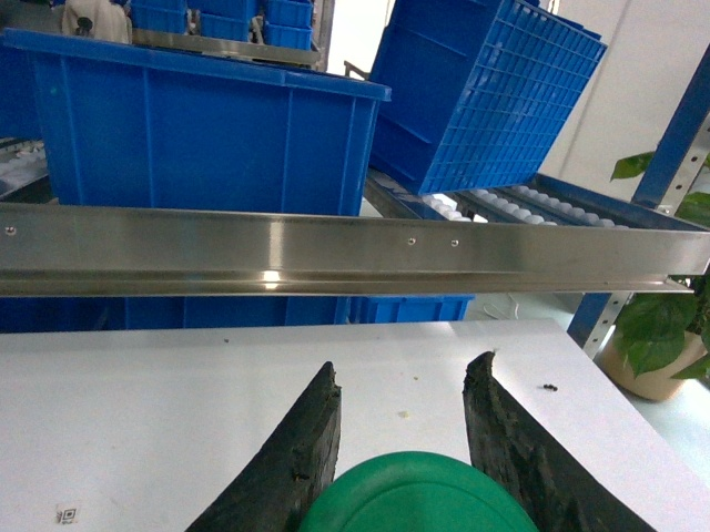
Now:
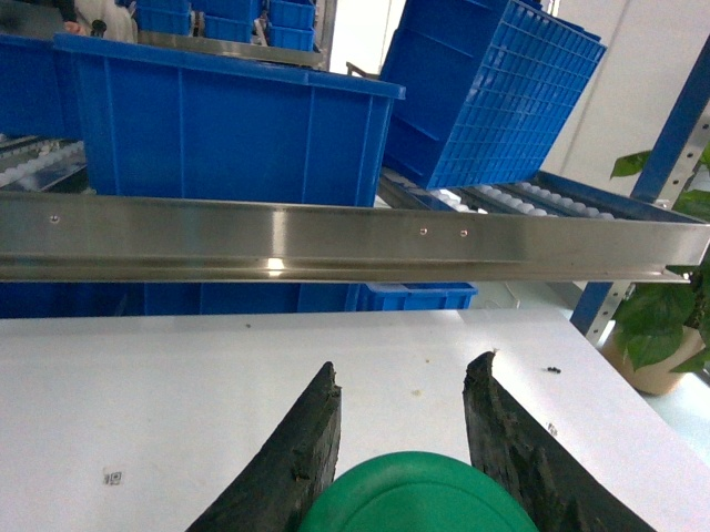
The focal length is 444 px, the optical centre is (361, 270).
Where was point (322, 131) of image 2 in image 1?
[302, 135]
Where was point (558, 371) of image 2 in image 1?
[555, 389]
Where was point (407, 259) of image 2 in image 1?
[395, 271]
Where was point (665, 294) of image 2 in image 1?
[666, 299]
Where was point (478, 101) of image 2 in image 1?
[472, 102]
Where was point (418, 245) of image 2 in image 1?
[411, 256]
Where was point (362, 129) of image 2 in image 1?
[345, 133]
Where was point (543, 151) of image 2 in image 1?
[541, 153]
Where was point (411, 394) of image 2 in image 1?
[398, 415]
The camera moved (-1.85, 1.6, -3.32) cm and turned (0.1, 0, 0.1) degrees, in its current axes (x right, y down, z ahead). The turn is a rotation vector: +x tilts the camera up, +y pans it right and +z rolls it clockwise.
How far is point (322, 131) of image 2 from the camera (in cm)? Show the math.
In image 1: (302, 135)
Lens distortion: small
With the camera's turn undone = (302, 135) rotated by (-0.1, 0, -0.1) degrees = (302, 136)
Parallax in x = 302 − 322 = -20 px
Pixels from centre = 302 − 361 = -59 px
Depth = (focal length × move right − pixels from centre × move ahead) ÷ parallax = (444 × (-1.85) − (-59) × (-3.32)) ÷ (-20) = (-821.4 − 195.88) ÷ (-20) = -1017.28 ÷ (-20) = 50.9 cm
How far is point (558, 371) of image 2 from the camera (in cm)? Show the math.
In image 1: (555, 389)
Lens distortion: small
With the camera's turn undone = (555, 389) rotated by (-0.1, 0, -0.1) degrees = (555, 389)
Parallax in y = 389 − 371 = 18 px
Pixels from centre = 389 − 270 = 119 px
Depth = (focal length × move down − pixels from centre × move ahead) ÷ parallax = (444 × 1.6 − 119 × (-3.32)) ÷ 18 = (710.4 − (-395.08)) ÷ 18 = 1105.48 ÷ 18 = 61.4 cm
